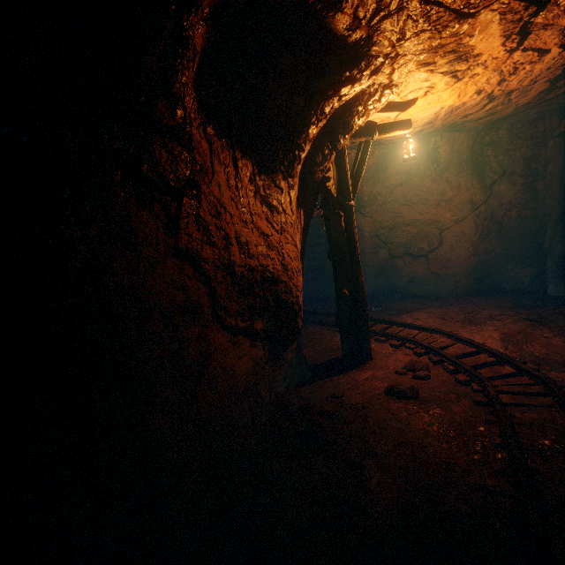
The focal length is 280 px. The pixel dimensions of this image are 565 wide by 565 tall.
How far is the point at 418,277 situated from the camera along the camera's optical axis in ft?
30.4

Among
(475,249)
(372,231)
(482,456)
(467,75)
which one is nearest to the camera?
(482,456)

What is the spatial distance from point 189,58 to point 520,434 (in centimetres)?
489

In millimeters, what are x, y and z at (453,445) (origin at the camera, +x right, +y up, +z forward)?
(1940, -1850, 3209)

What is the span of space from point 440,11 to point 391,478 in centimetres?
460

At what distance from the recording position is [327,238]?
5.10 m

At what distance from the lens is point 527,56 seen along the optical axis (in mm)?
3963

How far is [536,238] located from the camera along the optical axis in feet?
25.2

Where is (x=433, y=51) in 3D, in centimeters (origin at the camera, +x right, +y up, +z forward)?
(181, 278, 340)

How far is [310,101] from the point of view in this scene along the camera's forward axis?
3.49 meters

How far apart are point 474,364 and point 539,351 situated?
1.33 meters

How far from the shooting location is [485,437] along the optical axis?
326 cm

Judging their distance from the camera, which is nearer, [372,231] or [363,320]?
[363,320]

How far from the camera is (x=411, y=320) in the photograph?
6.91 meters

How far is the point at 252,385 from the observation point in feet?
12.6

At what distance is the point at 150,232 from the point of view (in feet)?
7.72

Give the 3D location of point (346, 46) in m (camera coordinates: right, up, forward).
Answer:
(0.67, 2.46, 2.94)

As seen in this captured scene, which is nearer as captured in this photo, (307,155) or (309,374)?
(307,155)

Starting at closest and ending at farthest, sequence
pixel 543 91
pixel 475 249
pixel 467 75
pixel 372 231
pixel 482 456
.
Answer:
pixel 482 456, pixel 467 75, pixel 543 91, pixel 475 249, pixel 372 231

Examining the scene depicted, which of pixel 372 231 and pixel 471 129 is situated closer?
pixel 471 129

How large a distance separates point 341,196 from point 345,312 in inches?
81.9

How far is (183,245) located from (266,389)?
2.56 m

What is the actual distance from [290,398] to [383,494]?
191 cm
